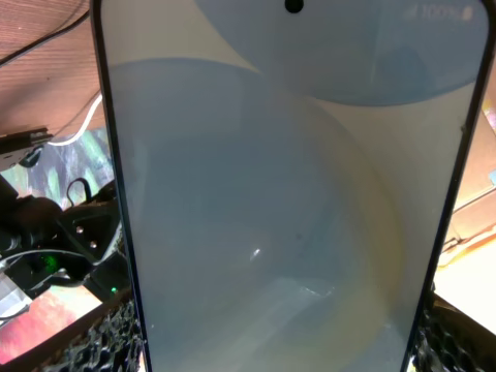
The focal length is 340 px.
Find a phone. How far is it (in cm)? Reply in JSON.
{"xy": [290, 104], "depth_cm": 6.8}
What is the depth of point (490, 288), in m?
1.047
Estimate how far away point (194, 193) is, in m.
0.074
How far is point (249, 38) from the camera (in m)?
0.060
